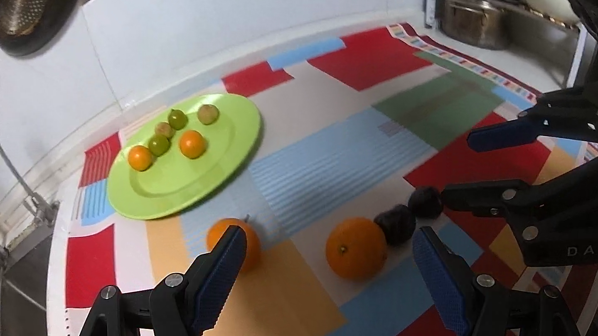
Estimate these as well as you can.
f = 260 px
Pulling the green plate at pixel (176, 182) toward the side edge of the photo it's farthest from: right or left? right
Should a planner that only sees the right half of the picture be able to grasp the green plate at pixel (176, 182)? no
